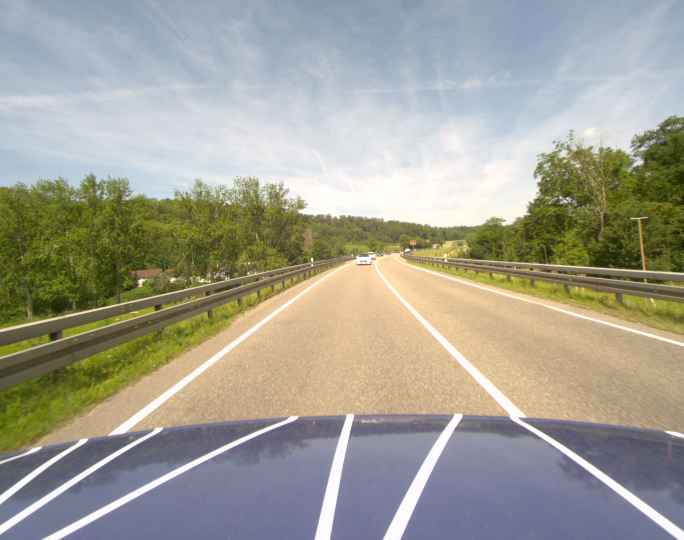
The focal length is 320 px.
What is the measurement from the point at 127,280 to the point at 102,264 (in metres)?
4.94

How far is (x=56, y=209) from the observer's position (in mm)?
51043

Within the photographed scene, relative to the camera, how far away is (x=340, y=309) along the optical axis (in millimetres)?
9435

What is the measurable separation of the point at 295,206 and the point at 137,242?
29.7 meters

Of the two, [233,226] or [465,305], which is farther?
[233,226]

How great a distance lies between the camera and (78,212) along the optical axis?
56079mm

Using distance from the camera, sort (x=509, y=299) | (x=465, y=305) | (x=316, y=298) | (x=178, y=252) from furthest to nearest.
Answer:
(x=178, y=252) → (x=316, y=298) → (x=509, y=299) → (x=465, y=305)

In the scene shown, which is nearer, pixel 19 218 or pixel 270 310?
pixel 270 310

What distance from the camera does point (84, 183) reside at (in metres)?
59.1

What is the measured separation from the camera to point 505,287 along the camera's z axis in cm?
1273

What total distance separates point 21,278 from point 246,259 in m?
39.7

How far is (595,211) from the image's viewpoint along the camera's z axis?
35.7 metres

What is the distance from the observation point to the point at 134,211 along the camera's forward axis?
61.9 m

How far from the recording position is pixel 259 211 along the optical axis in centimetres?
6189

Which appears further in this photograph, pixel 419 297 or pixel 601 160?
pixel 601 160

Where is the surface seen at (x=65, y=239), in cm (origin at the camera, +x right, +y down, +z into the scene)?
(-4548, -504, 5365)

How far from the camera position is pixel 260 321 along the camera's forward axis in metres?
8.34

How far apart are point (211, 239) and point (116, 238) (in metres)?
15.9

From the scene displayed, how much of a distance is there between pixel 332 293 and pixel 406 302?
12.8ft

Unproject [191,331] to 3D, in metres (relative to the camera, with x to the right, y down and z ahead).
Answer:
(-3.33, 1.35, 7.25)

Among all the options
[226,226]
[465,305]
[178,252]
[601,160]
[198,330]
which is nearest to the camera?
[198,330]

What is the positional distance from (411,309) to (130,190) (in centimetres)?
6622

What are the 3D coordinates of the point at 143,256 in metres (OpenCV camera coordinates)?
(-38.94, -2.76, 63.96)
